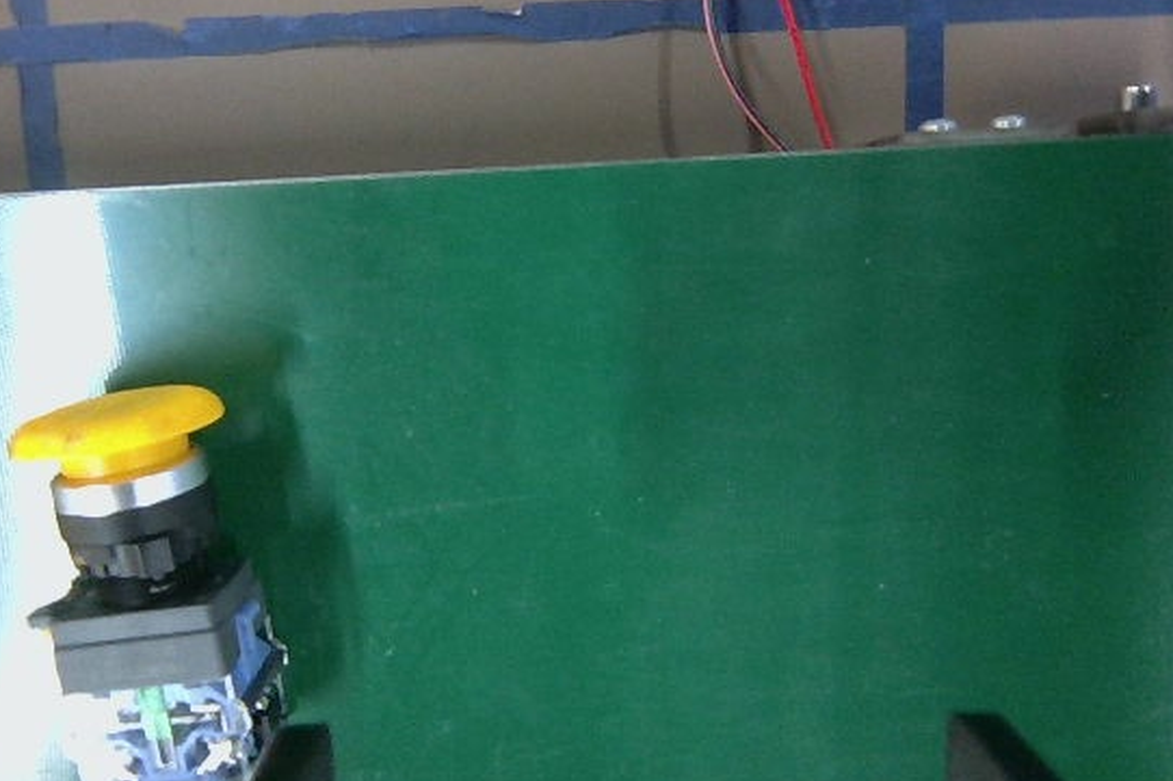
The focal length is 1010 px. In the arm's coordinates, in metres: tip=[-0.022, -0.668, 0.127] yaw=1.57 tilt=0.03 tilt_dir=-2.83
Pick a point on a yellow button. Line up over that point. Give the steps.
Yellow button: pixel (130, 572)
Going straight down, the gripper lands at: (617, 627)
Gap right in the picture ≈ -0.093 m
Gap up in the picture ≈ 0.021 m
Picture right, in the arm's axes = (cos(yaw), sin(yaw)) = (cos(1.57), sin(1.57)) = (0.001, 1.000)
Picture up, in the arm's axes = (-sin(yaw), cos(yaw)) = (-1.000, 0.001)
Move = gap right · picture right + gap up · picture up = -0.093 · (0.001, 1.000) + 0.021 · (-1.000, 0.001) = (-0.021, -0.093) m
Goal = tip + move = (-0.022, -0.668) + (-0.021, -0.093) = (-0.043, -0.761) m
Length of the move = √((-0.021)² + (-0.093)²) = 0.095 m
Lined up before the move (within 0.02 m)? 0.095 ≥ 0.02, so no
